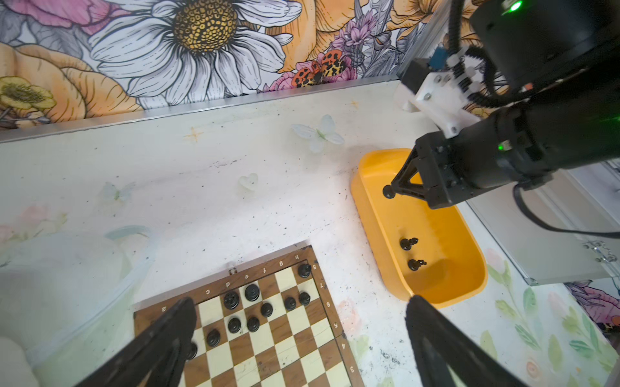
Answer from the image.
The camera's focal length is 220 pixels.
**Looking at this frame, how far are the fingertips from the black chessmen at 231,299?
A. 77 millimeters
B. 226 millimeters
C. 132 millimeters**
B

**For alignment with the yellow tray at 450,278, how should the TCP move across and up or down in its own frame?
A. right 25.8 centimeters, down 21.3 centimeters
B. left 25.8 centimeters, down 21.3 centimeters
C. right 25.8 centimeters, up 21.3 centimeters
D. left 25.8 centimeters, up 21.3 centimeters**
A

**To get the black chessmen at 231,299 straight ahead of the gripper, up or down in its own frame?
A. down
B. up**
A

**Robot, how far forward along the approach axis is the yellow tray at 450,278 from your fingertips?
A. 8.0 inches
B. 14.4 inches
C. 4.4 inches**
A

